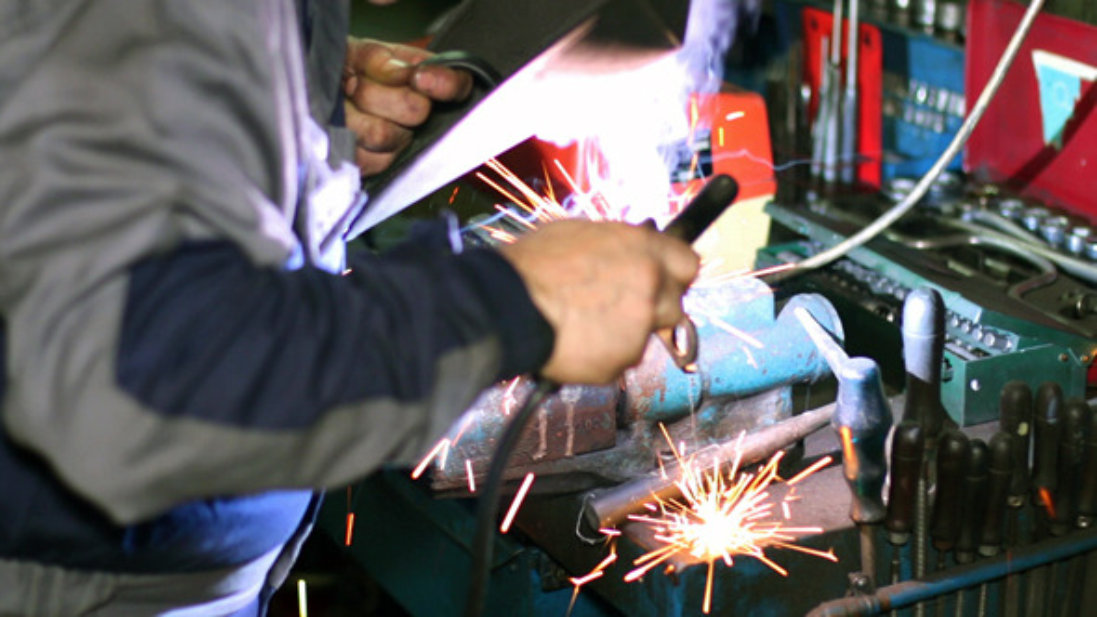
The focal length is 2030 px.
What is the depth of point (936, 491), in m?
1.446
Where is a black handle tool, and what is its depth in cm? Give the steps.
Pixel: (902, 487)
Edge pixels: (893, 582), (910, 420)
Size in the image = sqrt((910 - 893)^2 + (582 - 420)^2) = 163 px
True size: about 11.4 cm
Depth = focal length * true size / size in the image = 2030 * 11.4 / 163 = 142.0 cm
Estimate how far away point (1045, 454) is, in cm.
146.0
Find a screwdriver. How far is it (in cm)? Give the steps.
Pixel: (923, 394)
Edge pixels: (919, 614), (923, 287)
Size in the image = sqrt((923 - 919)^2 + (614 - 287)^2) = 327 px
True size: about 24.1 cm
Depth = focal length * true size / size in the image = 2030 * 24.1 / 327 = 149.6 cm
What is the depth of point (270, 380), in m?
1.038
